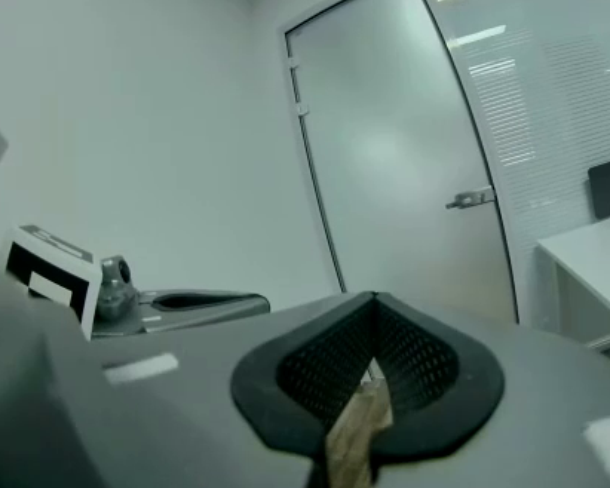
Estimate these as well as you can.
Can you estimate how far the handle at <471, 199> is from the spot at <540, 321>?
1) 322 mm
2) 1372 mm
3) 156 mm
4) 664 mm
4

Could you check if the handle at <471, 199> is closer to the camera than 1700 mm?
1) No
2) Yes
2

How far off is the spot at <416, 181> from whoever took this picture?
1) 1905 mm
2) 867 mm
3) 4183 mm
2

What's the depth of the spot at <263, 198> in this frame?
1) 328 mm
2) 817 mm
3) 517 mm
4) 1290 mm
4

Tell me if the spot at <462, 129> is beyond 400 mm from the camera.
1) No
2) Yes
2

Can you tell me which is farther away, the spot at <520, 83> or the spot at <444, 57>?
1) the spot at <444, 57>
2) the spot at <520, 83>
1

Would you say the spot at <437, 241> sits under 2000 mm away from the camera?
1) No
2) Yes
2

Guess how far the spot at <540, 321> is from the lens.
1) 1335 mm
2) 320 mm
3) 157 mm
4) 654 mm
4

